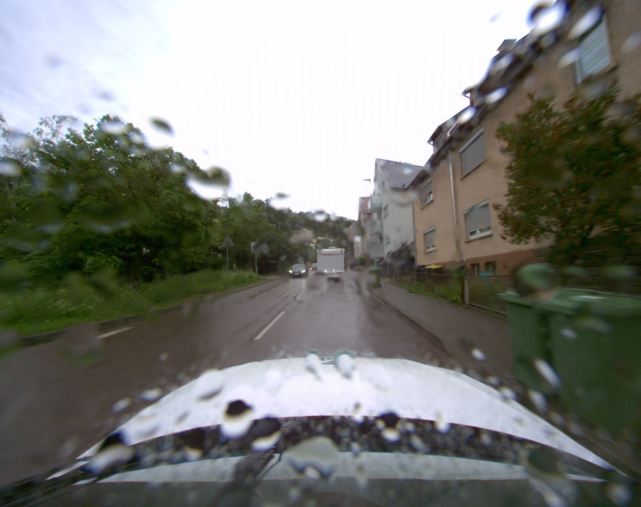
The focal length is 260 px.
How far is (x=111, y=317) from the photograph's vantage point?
6.87m

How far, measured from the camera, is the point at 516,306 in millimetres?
2789

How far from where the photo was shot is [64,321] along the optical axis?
6.23m

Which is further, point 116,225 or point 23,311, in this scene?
point 116,225

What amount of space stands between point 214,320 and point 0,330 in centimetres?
417

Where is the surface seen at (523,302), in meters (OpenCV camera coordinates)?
(2.16, 0.52, 2.66)

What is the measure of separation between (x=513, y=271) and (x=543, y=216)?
15.1 feet

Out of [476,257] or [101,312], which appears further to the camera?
[476,257]

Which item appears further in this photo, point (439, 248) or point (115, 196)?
point (439, 248)

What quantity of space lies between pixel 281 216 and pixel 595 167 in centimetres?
6156

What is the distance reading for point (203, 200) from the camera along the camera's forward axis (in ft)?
37.4

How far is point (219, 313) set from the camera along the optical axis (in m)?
7.92

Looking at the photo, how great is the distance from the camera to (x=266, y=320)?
6.85m

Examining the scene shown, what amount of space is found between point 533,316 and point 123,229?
38.0 feet

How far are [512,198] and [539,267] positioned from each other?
3.83 m

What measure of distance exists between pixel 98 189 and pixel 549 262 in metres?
11.5

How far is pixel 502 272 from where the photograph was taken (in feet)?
29.1

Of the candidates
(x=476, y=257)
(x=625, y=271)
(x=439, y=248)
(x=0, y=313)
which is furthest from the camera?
(x=439, y=248)

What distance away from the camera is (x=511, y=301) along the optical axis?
9.38ft

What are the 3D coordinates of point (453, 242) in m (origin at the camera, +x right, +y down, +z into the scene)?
(6.52, -0.53, 12.38)

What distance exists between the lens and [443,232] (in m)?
13.4

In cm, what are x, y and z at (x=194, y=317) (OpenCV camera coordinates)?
(-363, 183, 752)

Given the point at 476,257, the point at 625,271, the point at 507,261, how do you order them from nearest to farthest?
1. the point at 625,271
2. the point at 507,261
3. the point at 476,257
